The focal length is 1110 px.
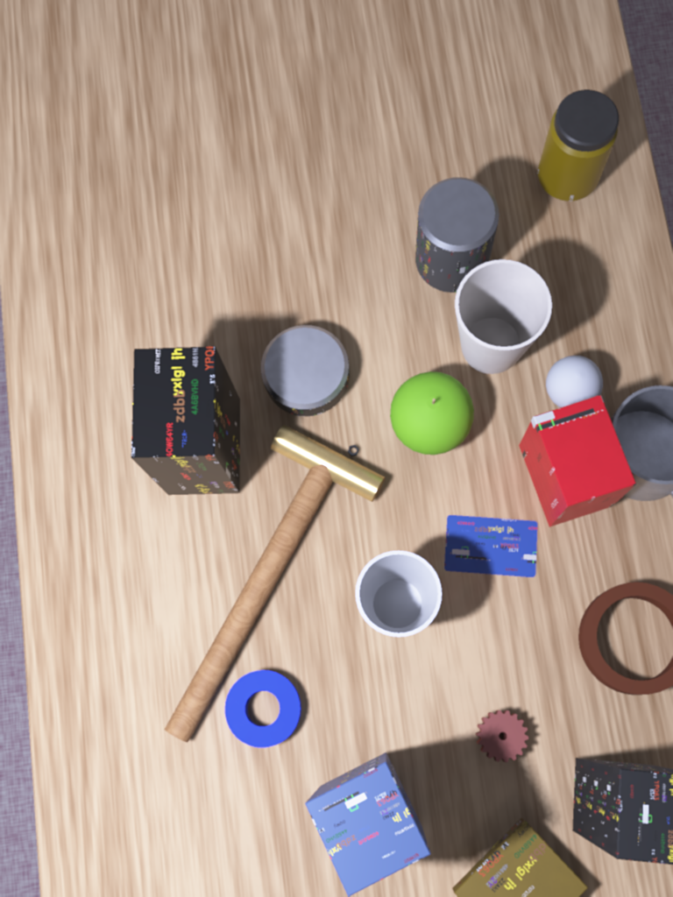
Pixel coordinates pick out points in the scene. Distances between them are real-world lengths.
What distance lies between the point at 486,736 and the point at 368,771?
20.6cm

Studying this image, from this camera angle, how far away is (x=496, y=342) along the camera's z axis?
109.2 cm

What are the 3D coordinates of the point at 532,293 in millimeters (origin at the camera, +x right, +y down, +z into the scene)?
(180, -142, 1017)

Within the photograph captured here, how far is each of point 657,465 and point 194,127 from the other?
23.16 inches

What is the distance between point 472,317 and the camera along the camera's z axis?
42.56 inches

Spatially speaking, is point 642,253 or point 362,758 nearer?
point 362,758

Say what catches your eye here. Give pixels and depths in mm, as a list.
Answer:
- box [625, 808]: 804 mm

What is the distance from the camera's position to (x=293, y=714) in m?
1.003

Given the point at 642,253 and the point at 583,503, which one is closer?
the point at 583,503

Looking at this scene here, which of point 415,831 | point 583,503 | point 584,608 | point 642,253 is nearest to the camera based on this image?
point 415,831

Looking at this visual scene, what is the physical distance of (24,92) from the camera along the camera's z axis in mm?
1184

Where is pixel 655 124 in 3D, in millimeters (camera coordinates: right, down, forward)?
(534, -543, 1852)

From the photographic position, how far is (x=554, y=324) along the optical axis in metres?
1.098

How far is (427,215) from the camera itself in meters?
1.012

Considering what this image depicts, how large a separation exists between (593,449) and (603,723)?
0.841ft

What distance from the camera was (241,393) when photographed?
1096mm

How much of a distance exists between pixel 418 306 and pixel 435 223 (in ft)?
0.384

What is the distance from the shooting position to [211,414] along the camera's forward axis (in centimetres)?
92.1
